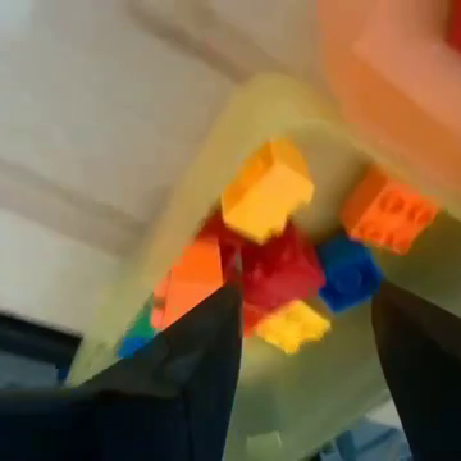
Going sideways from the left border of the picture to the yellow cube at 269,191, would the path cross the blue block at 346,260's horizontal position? no
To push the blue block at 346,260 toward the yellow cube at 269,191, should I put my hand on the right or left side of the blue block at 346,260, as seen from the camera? right
